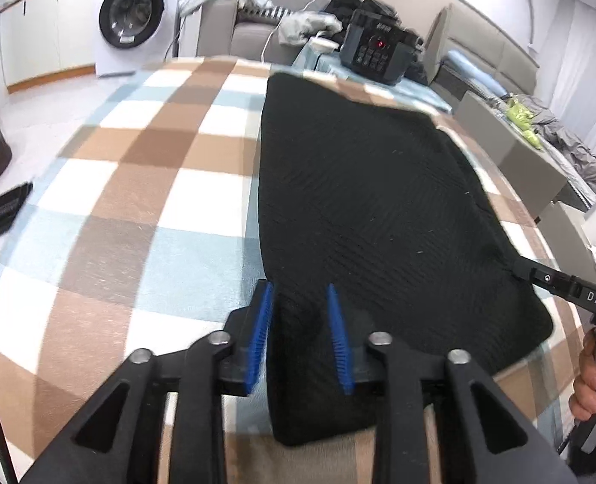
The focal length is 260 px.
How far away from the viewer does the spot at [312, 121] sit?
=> About 27.7 centimeters.
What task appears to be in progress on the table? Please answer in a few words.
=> Folding a dark garment
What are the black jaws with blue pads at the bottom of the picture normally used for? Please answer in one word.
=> Gripping
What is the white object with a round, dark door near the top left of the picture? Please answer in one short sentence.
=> It is a front-loading washing machine.
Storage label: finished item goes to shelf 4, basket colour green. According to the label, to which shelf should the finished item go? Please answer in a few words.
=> Shelf 4
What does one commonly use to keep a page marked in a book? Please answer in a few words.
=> A bookmark
